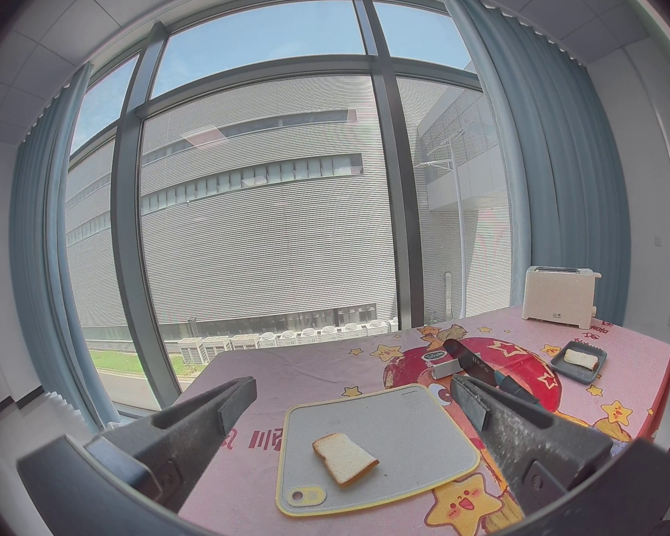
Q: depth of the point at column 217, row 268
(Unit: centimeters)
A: 97 centimeters.
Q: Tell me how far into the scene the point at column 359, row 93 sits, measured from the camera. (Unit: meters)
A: 0.86 meters.
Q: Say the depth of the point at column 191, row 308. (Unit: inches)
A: 39 inches.
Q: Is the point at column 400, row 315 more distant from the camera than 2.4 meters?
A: No.
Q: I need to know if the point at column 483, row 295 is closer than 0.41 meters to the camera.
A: No.
